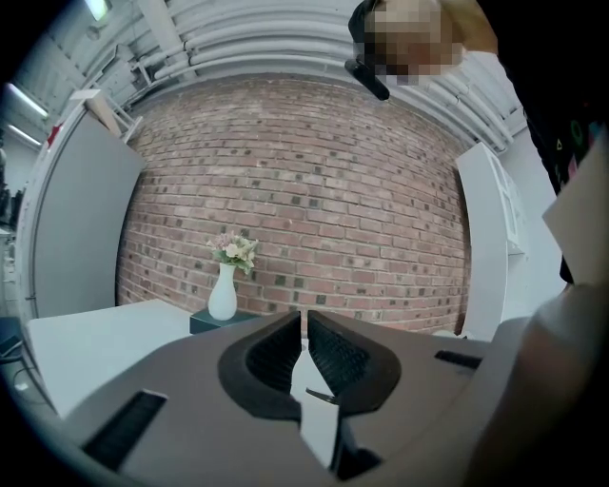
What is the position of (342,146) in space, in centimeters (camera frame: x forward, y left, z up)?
(71.5, -20.9, 55.1)

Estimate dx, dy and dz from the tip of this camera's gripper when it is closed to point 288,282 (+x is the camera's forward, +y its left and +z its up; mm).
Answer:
(487, 78, -119)

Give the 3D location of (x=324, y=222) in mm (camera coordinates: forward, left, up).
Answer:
(643, -89, 93)

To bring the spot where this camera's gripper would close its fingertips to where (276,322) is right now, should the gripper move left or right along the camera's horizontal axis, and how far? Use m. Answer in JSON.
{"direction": "left", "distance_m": 0.026}

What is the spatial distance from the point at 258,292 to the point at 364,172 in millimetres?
799

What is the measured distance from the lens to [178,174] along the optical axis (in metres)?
0.636

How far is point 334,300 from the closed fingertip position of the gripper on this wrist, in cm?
54.2

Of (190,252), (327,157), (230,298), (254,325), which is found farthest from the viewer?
(327,157)

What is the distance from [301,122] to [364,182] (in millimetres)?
538

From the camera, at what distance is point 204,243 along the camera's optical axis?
59.6 centimetres

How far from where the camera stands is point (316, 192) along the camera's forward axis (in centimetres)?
66.0

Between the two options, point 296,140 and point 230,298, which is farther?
point 296,140

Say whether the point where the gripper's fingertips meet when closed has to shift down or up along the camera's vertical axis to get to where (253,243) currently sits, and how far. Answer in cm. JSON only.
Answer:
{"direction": "up", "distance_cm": 5.2}

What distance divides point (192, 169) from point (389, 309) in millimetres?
1290

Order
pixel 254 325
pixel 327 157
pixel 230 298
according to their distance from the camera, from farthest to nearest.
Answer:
pixel 327 157, pixel 230 298, pixel 254 325

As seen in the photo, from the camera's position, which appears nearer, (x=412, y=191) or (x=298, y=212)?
(x=298, y=212)

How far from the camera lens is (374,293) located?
61.5 cm

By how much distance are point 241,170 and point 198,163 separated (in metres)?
0.298

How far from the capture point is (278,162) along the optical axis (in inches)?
26.44

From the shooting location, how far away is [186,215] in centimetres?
60.8

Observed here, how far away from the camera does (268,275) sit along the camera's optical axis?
59.5 cm

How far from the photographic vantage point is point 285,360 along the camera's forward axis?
0.078 m

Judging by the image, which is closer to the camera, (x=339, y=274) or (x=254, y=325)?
(x=254, y=325)

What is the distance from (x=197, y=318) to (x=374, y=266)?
0.759 metres

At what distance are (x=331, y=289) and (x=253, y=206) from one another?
0.513 m

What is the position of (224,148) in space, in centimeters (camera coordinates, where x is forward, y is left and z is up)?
(67.0, 46.1, 53.5)

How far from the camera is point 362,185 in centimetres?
68.5
